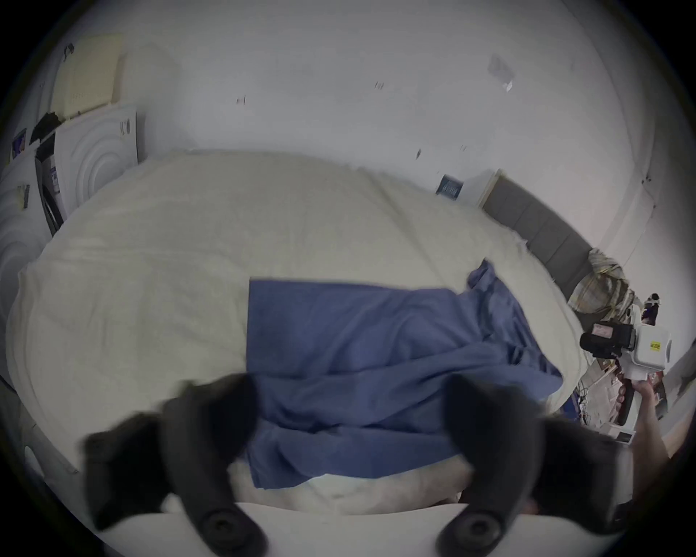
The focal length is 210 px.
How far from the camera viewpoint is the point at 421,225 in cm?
60.2

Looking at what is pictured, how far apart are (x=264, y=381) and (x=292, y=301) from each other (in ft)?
0.372

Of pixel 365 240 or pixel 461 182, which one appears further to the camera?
pixel 461 182

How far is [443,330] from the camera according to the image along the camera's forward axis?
310 mm

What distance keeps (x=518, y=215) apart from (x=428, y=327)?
113.3cm

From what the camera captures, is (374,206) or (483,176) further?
(483,176)

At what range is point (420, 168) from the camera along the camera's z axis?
1059 millimetres

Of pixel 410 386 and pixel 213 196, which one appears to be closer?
pixel 410 386

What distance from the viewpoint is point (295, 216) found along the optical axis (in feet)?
1.423

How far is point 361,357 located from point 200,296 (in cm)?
22.8

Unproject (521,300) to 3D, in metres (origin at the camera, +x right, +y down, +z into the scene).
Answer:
(0.533, 0.067, 0.490)

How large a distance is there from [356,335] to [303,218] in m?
0.294

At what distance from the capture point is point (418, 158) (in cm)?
101.2

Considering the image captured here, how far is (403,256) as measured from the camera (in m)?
0.445

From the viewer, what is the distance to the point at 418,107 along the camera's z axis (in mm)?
799

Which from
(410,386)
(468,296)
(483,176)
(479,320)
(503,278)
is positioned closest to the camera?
(410,386)

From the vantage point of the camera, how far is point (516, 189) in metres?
0.901

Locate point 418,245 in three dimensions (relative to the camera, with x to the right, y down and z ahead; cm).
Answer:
(17.8, -8.5, 50.1)

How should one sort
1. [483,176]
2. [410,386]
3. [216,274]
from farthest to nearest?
[483,176] > [216,274] > [410,386]

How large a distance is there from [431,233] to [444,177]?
2.635ft

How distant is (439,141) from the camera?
944mm

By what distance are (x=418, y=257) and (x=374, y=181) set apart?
520 mm

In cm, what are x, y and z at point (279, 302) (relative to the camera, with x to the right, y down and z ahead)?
(-9.3, 3.1, 26.7)
